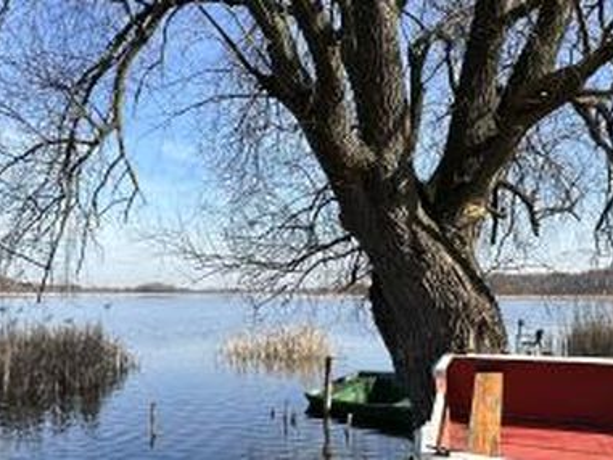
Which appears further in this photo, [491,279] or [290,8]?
[491,279]

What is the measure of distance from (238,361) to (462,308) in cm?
1836

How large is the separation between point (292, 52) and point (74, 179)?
6.49 feet

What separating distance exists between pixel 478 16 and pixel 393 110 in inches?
38.1

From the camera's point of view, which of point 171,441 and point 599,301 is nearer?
point 171,441

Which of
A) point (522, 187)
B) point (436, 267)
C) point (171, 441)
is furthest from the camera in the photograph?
point (171, 441)

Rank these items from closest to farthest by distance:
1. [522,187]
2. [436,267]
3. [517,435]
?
[517,435], [436,267], [522,187]

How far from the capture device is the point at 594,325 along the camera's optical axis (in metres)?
19.5

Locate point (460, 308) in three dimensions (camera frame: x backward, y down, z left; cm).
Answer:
(-843, 49, -98)

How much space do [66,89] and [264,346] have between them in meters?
17.6

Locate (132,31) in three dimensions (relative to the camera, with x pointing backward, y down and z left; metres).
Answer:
(-9.58, -1.42, 1.24)

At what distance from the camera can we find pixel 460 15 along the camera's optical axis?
926 cm

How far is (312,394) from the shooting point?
17.0 metres

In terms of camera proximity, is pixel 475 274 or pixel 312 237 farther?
pixel 312 237

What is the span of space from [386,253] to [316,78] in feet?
4.26

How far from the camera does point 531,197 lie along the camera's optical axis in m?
12.2

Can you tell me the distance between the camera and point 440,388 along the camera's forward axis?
6255 millimetres

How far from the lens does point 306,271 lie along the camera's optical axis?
41.4 ft

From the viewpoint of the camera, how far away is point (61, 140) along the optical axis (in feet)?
31.8

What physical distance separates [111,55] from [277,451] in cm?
632

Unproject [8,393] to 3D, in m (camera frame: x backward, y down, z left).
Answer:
(-17.41, 2.11, 3.84)

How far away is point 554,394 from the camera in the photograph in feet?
24.2

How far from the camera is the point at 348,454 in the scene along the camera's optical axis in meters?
14.3
